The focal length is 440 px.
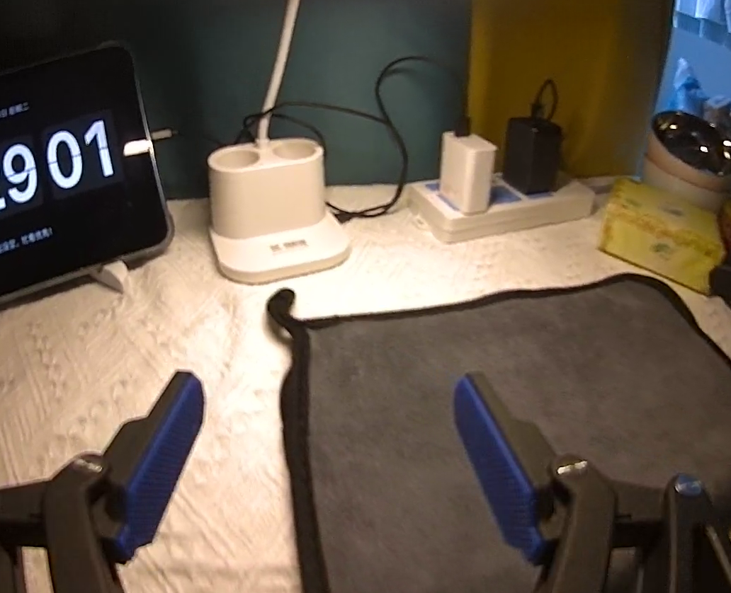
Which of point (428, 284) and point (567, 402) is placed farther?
point (428, 284)

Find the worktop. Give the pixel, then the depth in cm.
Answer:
(59,378), 21.2 cm

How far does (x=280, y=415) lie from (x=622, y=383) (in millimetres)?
198

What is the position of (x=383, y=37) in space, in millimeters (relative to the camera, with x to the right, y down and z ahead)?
(19, -215, 316)

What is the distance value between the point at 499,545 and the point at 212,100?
370mm

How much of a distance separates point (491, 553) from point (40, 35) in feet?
1.490

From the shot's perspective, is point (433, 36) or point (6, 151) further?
point (433, 36)

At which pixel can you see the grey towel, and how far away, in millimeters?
[423,473], 182 millimeters

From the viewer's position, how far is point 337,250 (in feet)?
1.067

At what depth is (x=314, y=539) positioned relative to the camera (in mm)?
155

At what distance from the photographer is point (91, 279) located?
29.1cm

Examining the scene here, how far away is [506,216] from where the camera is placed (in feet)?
1.198

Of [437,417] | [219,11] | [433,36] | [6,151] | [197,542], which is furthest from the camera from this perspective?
[433,36]

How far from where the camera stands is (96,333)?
0.246m

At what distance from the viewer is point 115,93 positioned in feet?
0.893

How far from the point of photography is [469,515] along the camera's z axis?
0.164 m

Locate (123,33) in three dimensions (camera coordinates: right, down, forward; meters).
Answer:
(-0.194, -0.215, 0.267)

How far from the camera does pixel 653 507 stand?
6.7cm

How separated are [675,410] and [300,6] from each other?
382mm
